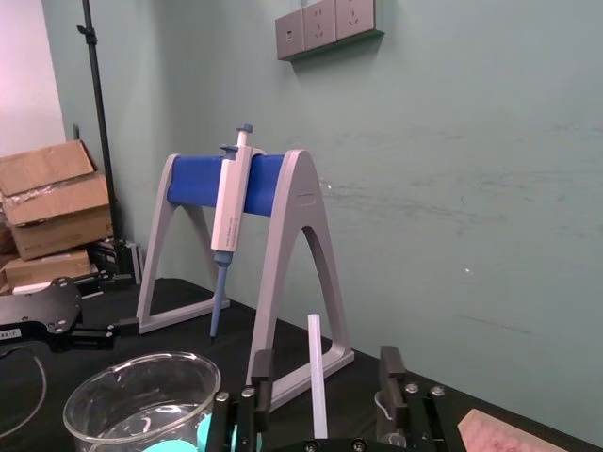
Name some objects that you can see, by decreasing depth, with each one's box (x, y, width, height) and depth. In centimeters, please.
- cardboard box: [0, 140, 112, 120]; 153.5 cm
- cardboard box: [3, 250, 87, 38]; 146.4 cm
- wall power socket: [275, 9, 30, 51]; 79.1 cm
- wall power socket: [302, 0, 34, 51]; 73.2 cm
- white pipette: [210, 124, 54, 219]; 41.0 cm
- pipette stand: [137, 150, 217, 260]; 37.3 cm
- glass beaker: [374, 392, 32, 55]; 32.0 cm
- small clear container: [63, 352, 157, 100]; 27.4 cm
- turquoise round object: [197, 414, 65, 38]; 19.7 cm

